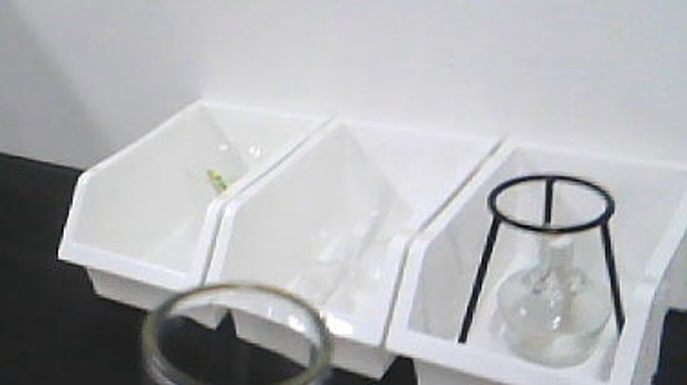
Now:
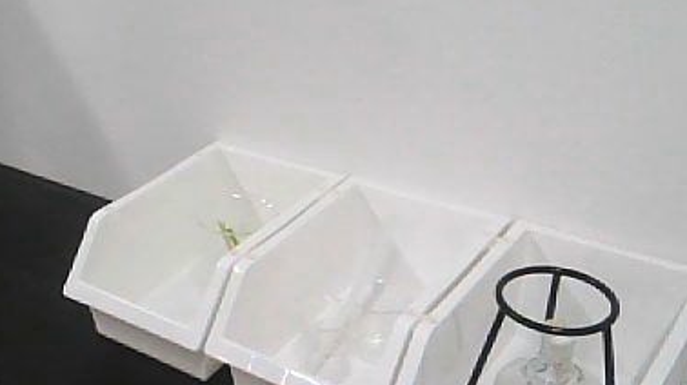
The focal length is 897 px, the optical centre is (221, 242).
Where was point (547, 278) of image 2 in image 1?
[541, 187]
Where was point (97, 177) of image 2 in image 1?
[88, 152]
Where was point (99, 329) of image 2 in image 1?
[97, 290]
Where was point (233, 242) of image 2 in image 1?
[222, 188]
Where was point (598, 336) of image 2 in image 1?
[596, 233]
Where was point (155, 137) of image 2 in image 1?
[139, 103]
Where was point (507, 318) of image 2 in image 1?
[502, 226]
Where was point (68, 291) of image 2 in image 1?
[62, 254]
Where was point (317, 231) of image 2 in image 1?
[307, 170]
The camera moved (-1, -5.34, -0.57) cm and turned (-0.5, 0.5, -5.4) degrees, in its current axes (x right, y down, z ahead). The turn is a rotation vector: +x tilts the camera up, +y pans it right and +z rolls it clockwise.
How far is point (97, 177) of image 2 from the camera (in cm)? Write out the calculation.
Same point in image 1: (88, 152)
Lens distortion: small
Corrected for the turn = (88, 152) rotated by (0.5, -0.5, 5.4) degrees = (89, 131)
Disparity in y = 131 - 177 = -46 px
Pixels from centre = 131 - 242 = -111 px
Depth = (focal length · move down - pixels from centre · move ahead) / disparity = (897 · (-5.34) - (-111) · (-0.57)) / (-46) = (-4789.98 - 63.27) / (-46) = -4853.25 / (-46) = 105.5 cm
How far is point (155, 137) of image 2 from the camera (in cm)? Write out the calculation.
Same point in image 1: (139, 103)
Lens distortion: small
Corrected for the turn = (139, 103) rotated by (0.5, -0.5, 5.4) degrees = (145, 87)
Disparity in y = 87 - 137 = -50 px
Pixels from centre = 87 - 242 = -155 px
Depth = (focal length · move down - pixels from centre · move ahead) / disparity = (897 · (-5.34) - (-155) · (-0.57)) / (-50) = (-4789.98 - 88.35) / (-50) = -4878.33 / (-50) = 97.6 cm
